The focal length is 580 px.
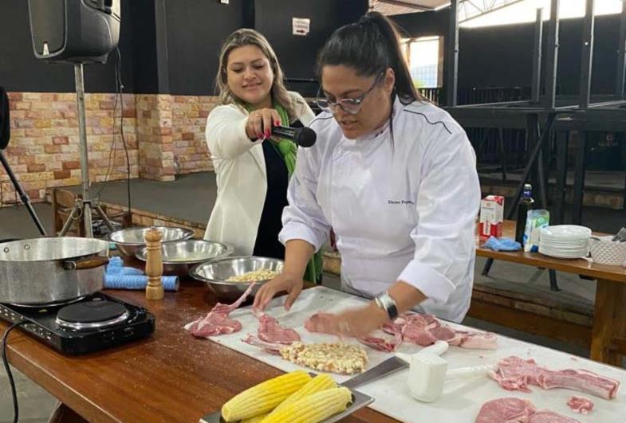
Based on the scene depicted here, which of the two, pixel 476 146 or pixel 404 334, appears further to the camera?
pixel 476 146

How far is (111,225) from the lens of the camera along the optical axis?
10.9ft

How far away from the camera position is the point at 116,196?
6137 mm

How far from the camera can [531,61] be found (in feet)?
26.9

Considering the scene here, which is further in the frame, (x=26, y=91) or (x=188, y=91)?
(x=188, y=91)

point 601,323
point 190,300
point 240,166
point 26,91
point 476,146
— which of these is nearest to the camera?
point 190,300

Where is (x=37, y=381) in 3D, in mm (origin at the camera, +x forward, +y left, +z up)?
(1191, 564, -349)

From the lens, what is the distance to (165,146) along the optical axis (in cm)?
709

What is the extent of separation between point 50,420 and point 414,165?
1.13m

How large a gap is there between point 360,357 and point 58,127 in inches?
247

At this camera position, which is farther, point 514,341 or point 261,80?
point 261,80

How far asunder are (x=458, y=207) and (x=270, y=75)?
1073mm

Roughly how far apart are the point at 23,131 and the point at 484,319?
17.4 feet

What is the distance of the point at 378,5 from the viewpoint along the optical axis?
1023 cm

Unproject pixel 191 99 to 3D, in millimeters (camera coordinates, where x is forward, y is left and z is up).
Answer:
(7625, 1585, 1460)

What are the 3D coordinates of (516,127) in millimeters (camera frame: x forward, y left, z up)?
(4090, -1427, 593)

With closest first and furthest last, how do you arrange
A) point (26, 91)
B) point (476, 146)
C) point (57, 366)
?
point (57, 366)
point (26, 91)
point (476, 146)

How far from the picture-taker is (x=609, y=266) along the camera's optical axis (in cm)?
241

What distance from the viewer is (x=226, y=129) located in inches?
74.0

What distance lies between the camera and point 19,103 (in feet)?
20.5

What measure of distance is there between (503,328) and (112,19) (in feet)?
8.51

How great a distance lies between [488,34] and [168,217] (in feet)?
19.5

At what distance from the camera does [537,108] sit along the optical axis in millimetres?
3947
